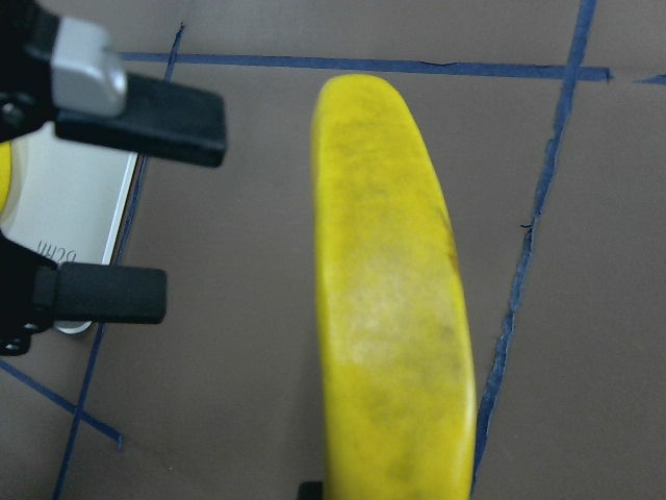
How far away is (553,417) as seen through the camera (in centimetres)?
31.5

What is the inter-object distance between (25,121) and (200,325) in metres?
0.38

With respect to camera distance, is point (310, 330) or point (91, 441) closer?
point (310, 330)

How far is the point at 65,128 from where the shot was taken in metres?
0.10

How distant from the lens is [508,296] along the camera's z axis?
0.34 metres

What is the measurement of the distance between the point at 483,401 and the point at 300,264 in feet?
0.60

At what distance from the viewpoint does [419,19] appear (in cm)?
39.5

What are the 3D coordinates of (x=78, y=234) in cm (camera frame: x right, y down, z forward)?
(-29.6, -1.6, 55.6)

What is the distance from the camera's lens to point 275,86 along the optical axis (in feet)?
1.49

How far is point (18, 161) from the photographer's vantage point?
63.4 centimetres

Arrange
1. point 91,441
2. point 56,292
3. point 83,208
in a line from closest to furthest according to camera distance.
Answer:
1. point 56,292
2. point 91,441
3. point 83,208

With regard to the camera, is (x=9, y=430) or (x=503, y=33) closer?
(x=503, y=33)

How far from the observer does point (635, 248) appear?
0.31m

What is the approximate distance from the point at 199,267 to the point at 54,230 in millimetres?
235

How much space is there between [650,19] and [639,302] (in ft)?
0.62

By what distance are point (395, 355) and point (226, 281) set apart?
362 millimetres

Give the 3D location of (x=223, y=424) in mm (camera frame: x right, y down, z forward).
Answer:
(-100, 159, 433)

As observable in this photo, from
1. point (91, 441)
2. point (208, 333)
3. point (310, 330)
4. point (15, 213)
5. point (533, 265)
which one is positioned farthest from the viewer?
point (15, 213)

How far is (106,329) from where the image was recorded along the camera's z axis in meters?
0.52

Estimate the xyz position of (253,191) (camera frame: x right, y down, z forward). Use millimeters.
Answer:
(-76, -54, 451)

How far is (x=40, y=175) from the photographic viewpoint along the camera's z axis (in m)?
0.61

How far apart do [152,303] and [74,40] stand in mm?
93

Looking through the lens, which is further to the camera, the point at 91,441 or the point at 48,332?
the point at 48,332
